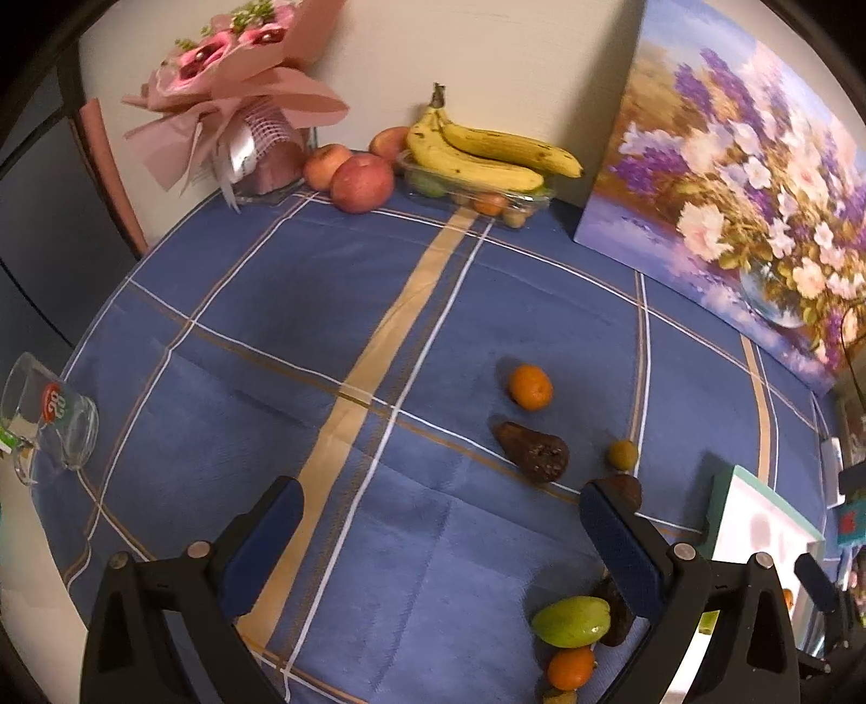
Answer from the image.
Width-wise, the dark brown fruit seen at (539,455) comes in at 2.9 cm.
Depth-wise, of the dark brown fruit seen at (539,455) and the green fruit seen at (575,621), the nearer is the green fruit.
